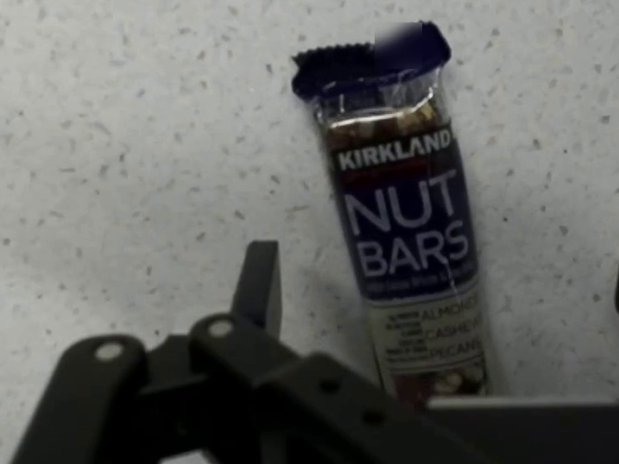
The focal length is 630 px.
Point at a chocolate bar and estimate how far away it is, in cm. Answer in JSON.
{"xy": [413, 247], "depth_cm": 16.9}
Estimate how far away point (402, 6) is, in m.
0.17
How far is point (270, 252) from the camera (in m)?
0.15
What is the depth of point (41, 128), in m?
0.18
